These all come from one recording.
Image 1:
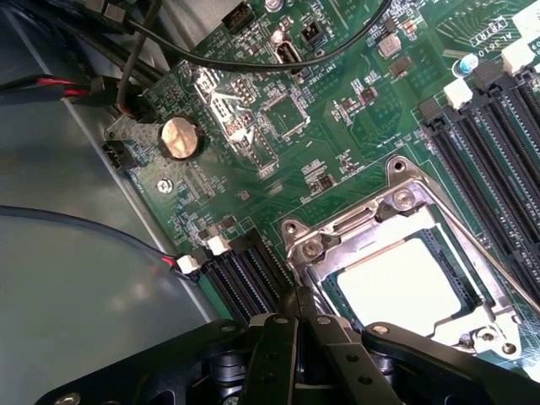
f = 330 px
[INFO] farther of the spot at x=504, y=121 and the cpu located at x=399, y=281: the cpu located at x=399, y=281
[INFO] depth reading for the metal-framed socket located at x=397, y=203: 140 millimetres
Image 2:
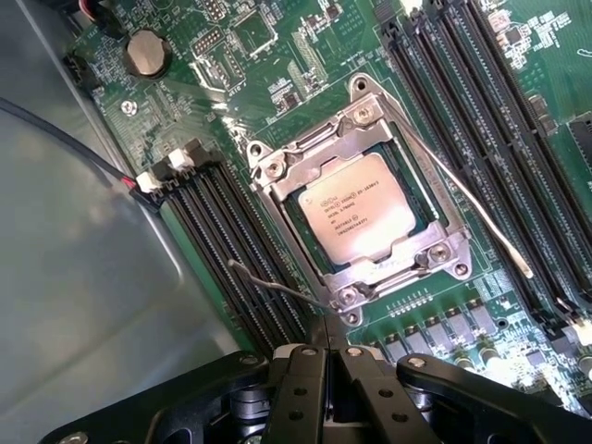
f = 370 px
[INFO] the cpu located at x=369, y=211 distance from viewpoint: 162 millimetres
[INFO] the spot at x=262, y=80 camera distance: 168 millimetres
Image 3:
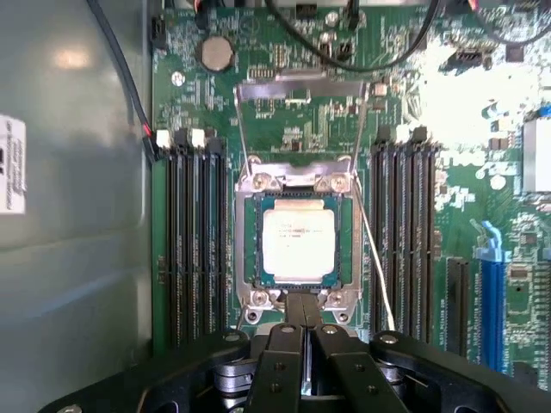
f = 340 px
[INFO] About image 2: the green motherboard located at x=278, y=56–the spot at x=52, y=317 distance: 137 millimetres
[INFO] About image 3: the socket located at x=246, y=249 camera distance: 207 millimetres
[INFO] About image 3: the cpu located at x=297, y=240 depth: 201 millimetres
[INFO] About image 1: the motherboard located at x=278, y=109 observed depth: 152 millimetres
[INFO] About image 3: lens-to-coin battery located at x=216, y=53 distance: 204 millimetres
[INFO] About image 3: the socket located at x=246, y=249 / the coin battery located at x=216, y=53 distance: 120 millimetres
